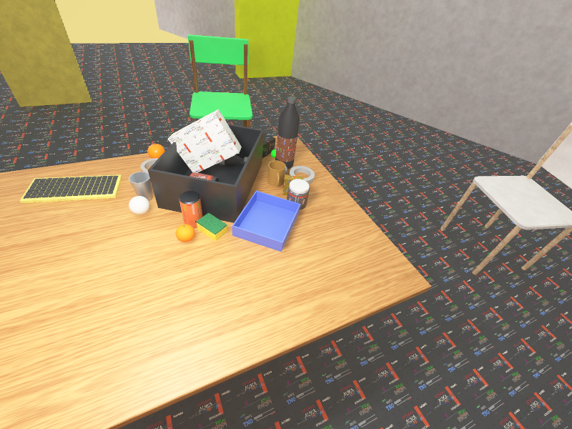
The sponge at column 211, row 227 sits 966mm from the camera.
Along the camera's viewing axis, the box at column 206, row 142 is 1077mm out.
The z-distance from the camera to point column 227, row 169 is 1271mm.
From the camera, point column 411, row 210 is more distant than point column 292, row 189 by 1140mm.
